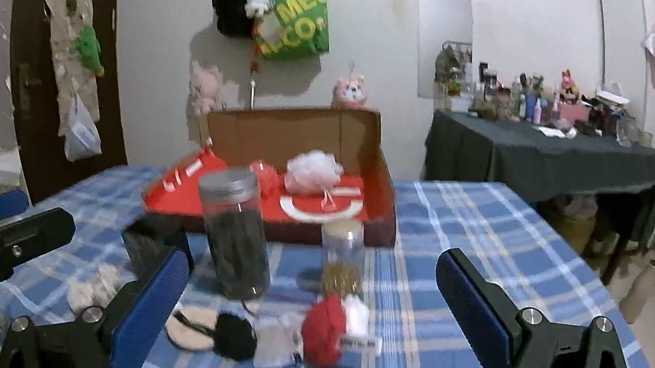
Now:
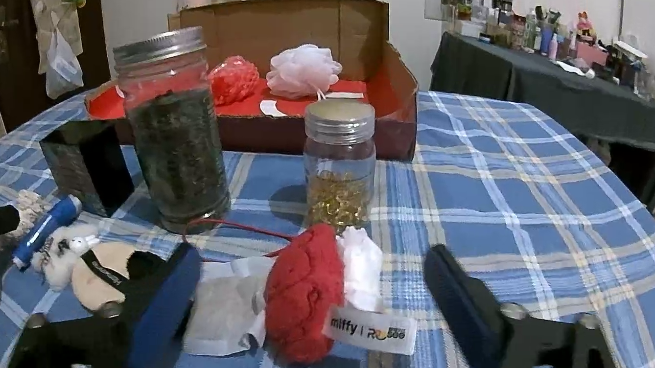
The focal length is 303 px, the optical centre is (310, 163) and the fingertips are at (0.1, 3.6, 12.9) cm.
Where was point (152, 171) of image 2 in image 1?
[221, 261]
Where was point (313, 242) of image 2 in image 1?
[327, 303]
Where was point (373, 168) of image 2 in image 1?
[365, 256]
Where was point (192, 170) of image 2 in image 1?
[250, 262]
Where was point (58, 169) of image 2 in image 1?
[136, 251]
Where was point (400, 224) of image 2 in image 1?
[382, 293]
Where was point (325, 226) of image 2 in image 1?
[334, 295]
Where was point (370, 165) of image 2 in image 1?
[362, 255]
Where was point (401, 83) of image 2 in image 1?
[386, 192]
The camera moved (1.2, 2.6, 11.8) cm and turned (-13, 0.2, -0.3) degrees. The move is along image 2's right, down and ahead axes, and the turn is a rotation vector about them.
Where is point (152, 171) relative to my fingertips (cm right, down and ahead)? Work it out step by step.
In image 1: (221, 261)
Lens distortion: too large to triangulate
Estimated depth: about 16.7 cm
Right of the camera: about -9.7 cm
Down from the camera: about 0.5 cm
From the fingertips = (right, down, depth) - fingertips = (-9.7, 0.5, 16.7) - (0.1, 3.6, 12.9) = (-9.8, -3.1, 3.8) cm
Would the fingertips close on that exact spot? no
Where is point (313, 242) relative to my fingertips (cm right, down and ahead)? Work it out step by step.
In image 1: (327, 303)
Lens distortion: too large to triangulate
Estimated depth: about 13.9 cm
Right of the camera = (x - centre x) * depth / focal length = (313 - 310) * 13.9 / 303 = 0.1 cm
Down from the camera = (y - centre y) * depth / focal length = (242 - 163) * 13.9 / 303 = 3.6 cm
From the fingertips = (right, down, depth) - fingertips = (0.1, 3.6, 13.9) - (0.1, 3.6, 12.9) = (0.0, 0.0, 1.0) cm
Would the fingertips close on that exact spot? maybe
